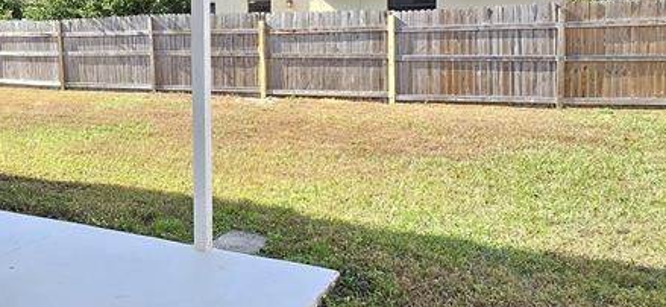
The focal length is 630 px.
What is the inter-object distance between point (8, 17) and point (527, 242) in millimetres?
13960

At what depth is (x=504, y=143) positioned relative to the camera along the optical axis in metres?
6.75

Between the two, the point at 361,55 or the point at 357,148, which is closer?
the point at 357,148

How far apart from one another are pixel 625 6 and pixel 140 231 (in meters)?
7.38

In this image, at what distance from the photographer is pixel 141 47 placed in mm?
10621

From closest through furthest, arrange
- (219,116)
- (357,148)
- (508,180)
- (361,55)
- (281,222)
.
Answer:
1. (281,222)
2. (508,180)
3. (357,148)
4. (219,116)
5. (361,55)

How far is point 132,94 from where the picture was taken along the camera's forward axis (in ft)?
33.9

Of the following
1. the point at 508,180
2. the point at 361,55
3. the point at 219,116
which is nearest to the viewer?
the point at 508,180

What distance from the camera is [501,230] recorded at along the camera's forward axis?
4131 millimetres

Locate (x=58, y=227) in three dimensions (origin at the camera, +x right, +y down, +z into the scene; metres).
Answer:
(-1.56, 0.44, 3.40)

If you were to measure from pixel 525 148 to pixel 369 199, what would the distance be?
2.46 m

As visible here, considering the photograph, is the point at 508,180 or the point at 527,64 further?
the point at 527,64

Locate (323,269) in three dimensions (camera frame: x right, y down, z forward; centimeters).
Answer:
(-7, 54, 313)

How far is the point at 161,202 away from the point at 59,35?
26.7 ft

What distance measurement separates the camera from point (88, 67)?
1097 cm

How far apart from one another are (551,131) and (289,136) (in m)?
2.71

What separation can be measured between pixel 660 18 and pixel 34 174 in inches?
302

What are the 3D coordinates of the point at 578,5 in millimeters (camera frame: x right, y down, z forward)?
(2969, -1928, 8954)

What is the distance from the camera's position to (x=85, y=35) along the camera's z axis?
10829 mm

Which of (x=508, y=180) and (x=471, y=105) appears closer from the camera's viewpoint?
(x=508, y=180)

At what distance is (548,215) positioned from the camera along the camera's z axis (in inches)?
176

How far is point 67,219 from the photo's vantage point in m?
3.73

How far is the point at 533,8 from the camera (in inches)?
358
